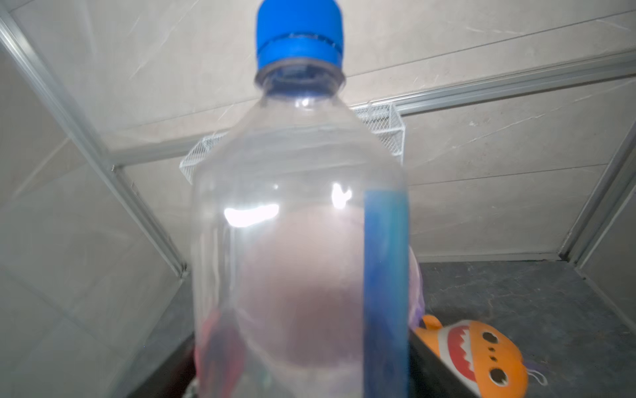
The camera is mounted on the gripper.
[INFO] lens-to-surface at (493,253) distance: 61.1 cm
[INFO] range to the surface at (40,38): 48.9 cm
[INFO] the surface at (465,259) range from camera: 61.0 cm
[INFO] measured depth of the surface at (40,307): 50.0 cm
